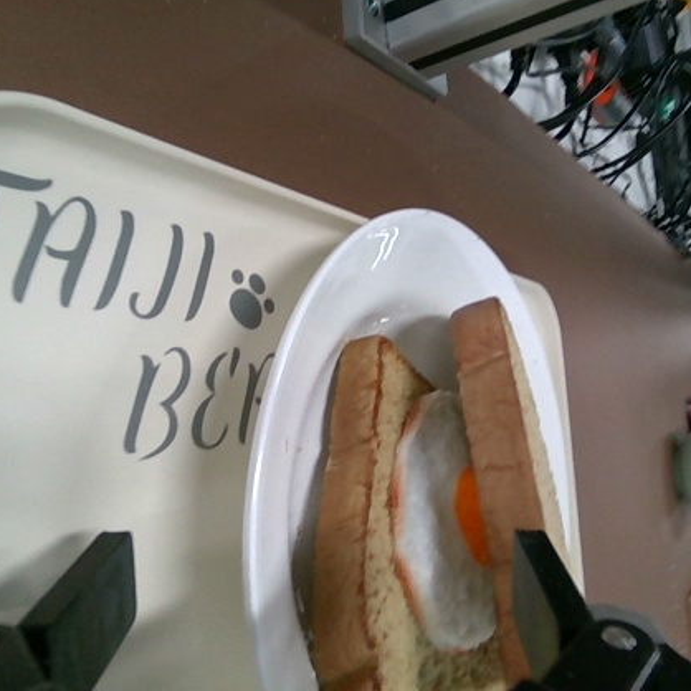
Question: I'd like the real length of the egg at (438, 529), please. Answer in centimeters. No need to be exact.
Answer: 8cm.

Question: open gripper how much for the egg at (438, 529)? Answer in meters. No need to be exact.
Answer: 0.03m.

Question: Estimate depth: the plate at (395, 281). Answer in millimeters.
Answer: 243mm.

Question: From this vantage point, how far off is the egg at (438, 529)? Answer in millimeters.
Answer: 211mm.

